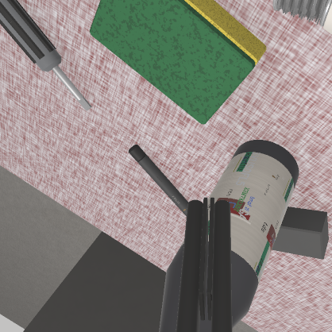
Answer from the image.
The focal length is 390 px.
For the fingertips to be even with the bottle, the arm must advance 3.7 cm.
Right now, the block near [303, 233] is 15.7 cm from the gripper tips.
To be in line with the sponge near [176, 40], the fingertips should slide 2.1 cm to the left.
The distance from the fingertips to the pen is 19.6 cm.
